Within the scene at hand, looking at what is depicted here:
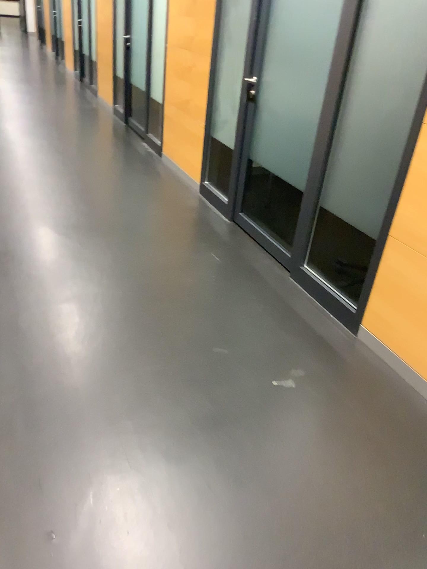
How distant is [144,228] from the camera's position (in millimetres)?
3381

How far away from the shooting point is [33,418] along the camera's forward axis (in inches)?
69.7

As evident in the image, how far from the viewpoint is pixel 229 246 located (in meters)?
3.28

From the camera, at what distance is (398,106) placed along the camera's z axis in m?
2.07

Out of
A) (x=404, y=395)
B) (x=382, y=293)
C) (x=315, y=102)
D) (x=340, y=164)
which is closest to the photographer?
(x=404, y=395)

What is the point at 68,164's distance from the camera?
14.5 feet

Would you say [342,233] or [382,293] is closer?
[382,293]

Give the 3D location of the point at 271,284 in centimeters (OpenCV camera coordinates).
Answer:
(35, 4, 286)

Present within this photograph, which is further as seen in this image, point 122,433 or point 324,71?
point 324,71

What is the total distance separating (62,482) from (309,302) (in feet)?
5.39

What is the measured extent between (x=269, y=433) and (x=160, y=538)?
0.58m

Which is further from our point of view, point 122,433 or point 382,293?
point 382,293

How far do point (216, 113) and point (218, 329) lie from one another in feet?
7.41

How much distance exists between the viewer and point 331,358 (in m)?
2.31

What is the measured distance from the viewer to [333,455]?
177 centimetres

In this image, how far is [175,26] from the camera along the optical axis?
13.4ft

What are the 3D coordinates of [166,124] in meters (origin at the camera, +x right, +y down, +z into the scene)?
(-0.43, -1.45, 4.46)

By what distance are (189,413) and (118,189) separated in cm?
260

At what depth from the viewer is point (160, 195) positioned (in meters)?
4.01

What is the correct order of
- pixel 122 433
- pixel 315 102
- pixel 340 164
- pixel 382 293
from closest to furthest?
pixel 122 433, pixel 382 293, pixel 340 164, pixel 315 102

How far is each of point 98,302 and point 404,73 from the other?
1.80m

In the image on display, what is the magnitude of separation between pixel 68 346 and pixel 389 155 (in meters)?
1.69

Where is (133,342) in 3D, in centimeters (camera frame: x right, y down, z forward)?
(-37, 30, 224)
